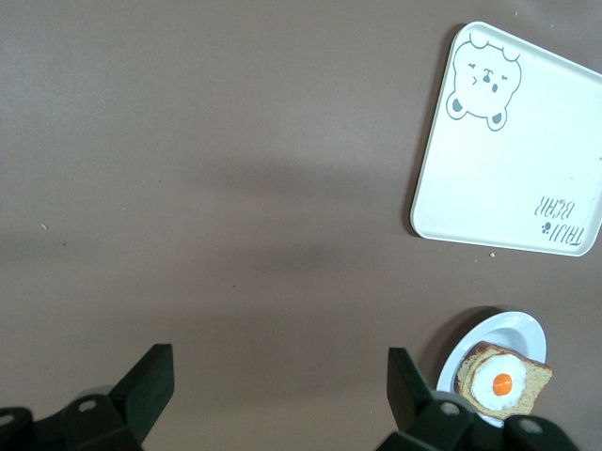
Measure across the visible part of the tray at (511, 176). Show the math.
Real size ≈ 26.9 cm
Edge pixels: (499, 246), (546, 51)
Apparent size = √((546 - 499)² + (246 - 51)²) = 201 px
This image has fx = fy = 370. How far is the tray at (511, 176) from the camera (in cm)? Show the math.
Depth = focal length × real size / apparent size = 370 × 26.9 / 201 = 49.5 cm
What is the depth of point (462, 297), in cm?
54.0
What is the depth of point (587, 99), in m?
0.527
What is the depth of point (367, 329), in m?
0.491
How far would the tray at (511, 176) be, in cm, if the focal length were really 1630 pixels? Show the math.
Depth = focal length × real size / apparent size = 1630 × 26.9 / 201 = 218.1 cm
